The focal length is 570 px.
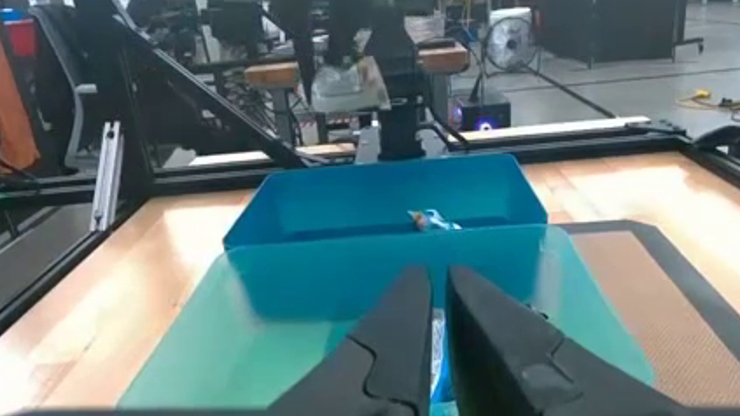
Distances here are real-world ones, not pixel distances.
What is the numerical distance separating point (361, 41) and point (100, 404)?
13.30 inches

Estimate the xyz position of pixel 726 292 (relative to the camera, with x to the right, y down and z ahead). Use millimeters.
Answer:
(275, 65, 419)

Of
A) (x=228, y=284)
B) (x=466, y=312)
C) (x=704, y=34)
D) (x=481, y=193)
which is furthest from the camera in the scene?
(x=704, y=34)

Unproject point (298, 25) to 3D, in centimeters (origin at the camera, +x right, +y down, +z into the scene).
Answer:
(-5.6, -14.3, 43.6)

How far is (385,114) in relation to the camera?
734 millimetres

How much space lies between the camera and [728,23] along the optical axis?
5.067 meters

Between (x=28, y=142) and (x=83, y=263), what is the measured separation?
10.275 ft

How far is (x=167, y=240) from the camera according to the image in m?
0.654

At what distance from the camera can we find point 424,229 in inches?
21.96

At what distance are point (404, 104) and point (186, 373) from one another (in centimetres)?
46.4

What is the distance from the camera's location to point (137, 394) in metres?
0.293

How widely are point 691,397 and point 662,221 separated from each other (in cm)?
26.0

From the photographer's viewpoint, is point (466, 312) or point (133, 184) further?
point (133, 184)

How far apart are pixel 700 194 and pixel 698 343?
285 mm

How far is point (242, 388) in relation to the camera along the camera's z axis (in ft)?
1.261

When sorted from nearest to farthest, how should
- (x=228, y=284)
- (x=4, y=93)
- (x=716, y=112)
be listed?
(x=228, y=284) → (x=4, y=93) → (x=716, y=112)

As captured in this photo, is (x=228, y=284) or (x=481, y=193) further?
(x=481, y=193)

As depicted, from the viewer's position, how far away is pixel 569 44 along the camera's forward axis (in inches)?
208.16

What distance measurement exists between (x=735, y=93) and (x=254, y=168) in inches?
181.02

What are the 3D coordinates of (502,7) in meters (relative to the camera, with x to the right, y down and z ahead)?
(1.249, -1.881, 5.154)

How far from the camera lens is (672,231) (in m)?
0.522

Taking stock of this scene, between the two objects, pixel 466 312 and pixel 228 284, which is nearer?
pixel 466 312

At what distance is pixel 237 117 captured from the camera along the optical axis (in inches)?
29.70
